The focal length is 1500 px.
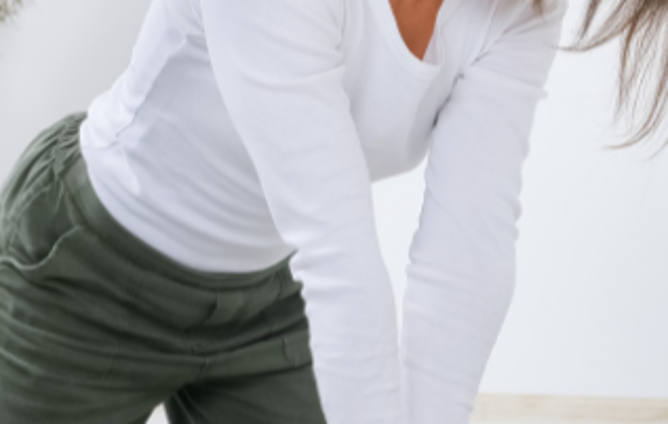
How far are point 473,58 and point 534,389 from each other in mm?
2811

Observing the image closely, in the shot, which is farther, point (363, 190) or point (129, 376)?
point (129, 376)

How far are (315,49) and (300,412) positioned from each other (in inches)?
22.1

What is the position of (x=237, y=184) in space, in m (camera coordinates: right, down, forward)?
(-0.10, -0.03, 1.53)

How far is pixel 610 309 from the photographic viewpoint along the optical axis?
159 inches

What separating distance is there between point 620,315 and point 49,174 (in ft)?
8.73

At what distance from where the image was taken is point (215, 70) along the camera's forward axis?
4.30 ft

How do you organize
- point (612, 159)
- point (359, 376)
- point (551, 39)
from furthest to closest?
point (612, 159)
point (551, 39)
point (359, 376)

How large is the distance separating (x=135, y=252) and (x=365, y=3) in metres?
0.40

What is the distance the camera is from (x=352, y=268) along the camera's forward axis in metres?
1.25

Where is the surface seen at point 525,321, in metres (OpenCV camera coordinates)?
(0.53, 0.30, 4.16)

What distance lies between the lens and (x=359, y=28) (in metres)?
1.37

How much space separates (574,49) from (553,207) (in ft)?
9.00

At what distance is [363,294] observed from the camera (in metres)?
1.25

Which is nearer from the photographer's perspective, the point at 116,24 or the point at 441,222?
the point at 441,222

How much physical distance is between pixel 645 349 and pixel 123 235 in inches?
106

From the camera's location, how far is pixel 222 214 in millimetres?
1552

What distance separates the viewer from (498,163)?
1.44 meters

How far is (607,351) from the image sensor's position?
4.06 metres

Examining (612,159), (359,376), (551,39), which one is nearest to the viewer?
(359,376)

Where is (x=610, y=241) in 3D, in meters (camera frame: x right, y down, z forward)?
(0.75, 0.08, 4.05)

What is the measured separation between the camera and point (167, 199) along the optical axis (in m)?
1.55

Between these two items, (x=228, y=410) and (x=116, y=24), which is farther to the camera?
(x=116, y=24)
